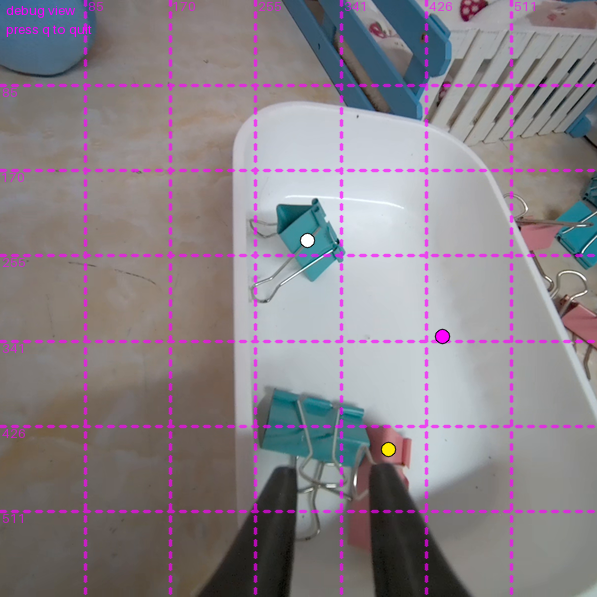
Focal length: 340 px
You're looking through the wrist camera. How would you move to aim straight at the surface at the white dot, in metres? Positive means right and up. (-0.011, 0.027)
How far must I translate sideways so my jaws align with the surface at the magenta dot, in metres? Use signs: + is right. 0.079
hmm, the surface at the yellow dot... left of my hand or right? right
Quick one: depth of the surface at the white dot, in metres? 0.192
